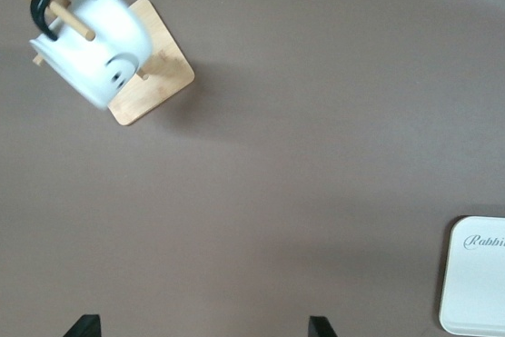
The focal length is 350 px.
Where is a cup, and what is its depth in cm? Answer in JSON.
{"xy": [98, 66], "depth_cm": 33.4}
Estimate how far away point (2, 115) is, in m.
0.645
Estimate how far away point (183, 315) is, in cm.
67.6
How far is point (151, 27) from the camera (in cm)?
59.6
